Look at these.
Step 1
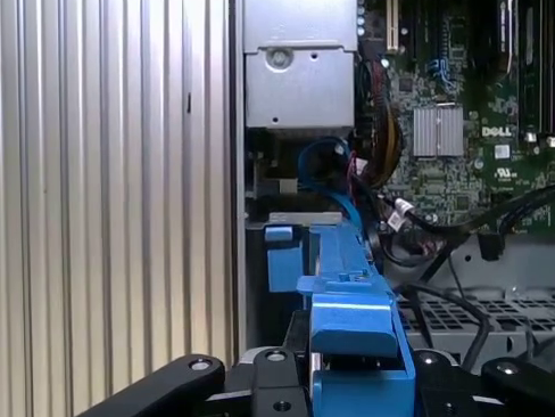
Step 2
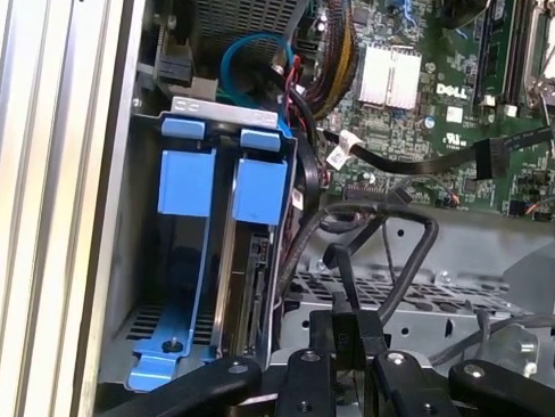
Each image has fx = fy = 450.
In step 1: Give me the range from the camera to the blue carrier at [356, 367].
about 11 cm
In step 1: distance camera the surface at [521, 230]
about 39 cm
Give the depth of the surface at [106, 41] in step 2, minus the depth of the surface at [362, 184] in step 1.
-16 cm
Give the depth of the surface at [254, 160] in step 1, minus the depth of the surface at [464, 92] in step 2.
-5 cm
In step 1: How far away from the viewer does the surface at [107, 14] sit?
about 42 cm
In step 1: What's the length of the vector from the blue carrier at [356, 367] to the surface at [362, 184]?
about 23 cm
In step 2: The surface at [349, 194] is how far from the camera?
about 33 cm
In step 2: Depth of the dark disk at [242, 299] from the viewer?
about 20 cm
